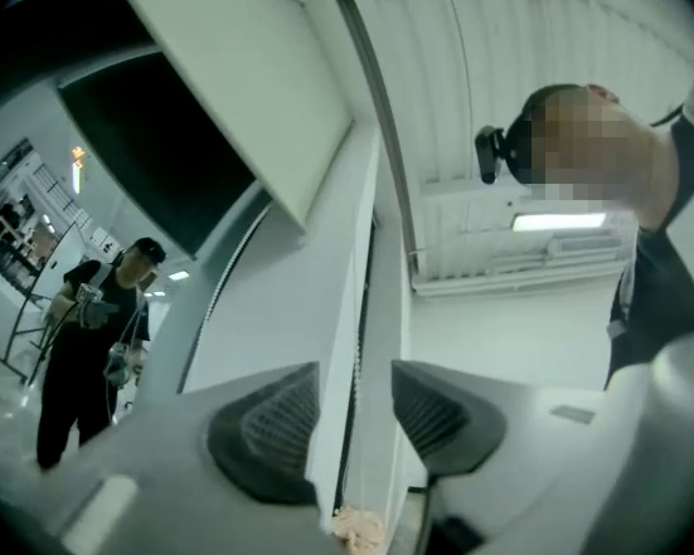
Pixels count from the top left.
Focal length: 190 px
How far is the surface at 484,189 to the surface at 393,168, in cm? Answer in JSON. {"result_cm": 76.6}
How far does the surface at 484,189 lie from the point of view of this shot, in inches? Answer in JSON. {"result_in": 48.7}
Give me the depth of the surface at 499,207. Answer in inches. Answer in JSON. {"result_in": 58.7}
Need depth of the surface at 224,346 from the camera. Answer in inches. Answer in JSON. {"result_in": 13.1}
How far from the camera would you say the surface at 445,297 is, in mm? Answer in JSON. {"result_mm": 2424}
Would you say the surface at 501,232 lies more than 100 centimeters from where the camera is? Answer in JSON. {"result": true}
